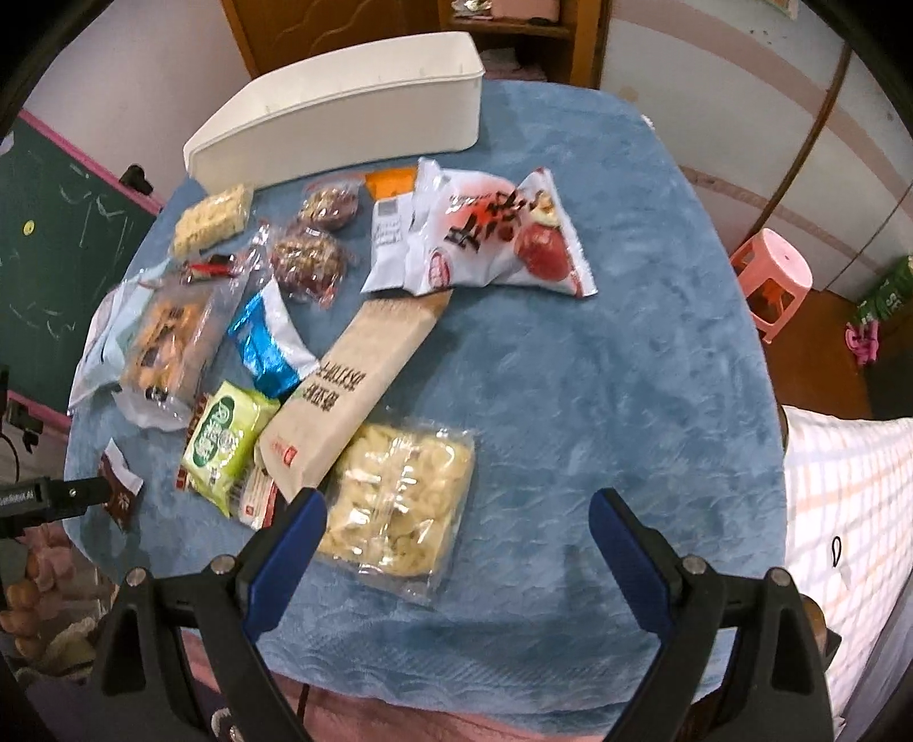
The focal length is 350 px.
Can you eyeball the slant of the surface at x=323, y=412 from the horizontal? 26 deg
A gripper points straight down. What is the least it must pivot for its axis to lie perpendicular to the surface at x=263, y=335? 1 deg
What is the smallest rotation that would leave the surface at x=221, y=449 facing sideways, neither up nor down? 82 deg
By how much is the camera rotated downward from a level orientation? 66 deg
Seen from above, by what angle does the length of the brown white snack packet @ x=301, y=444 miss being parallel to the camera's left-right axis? 58 deg
